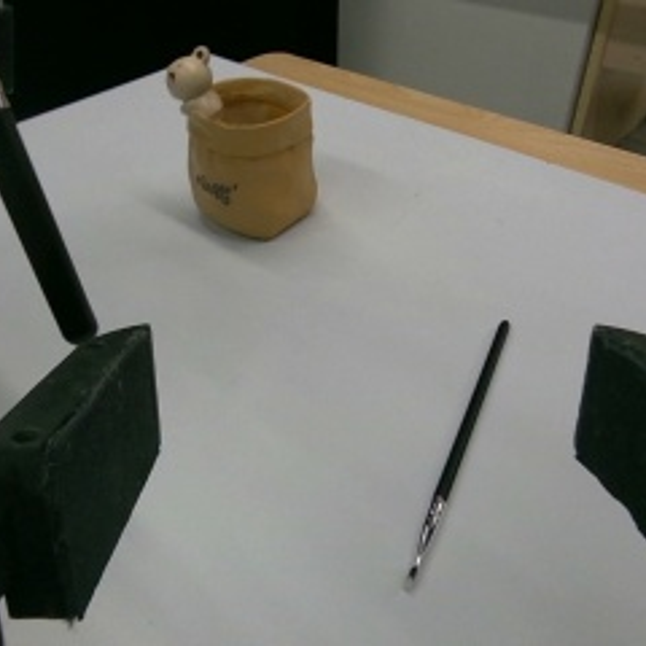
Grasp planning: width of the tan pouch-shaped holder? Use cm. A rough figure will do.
7 cm.
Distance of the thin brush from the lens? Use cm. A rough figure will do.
25 cm.
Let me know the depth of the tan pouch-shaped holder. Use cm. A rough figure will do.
34 cm.
